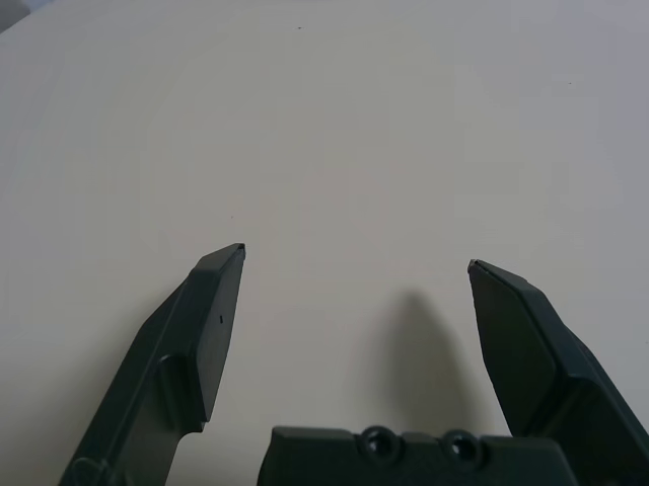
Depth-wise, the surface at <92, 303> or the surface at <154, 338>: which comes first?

the surface at <154, 338>

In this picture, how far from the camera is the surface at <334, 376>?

0.148 meters

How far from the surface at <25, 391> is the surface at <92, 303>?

0.039 meters

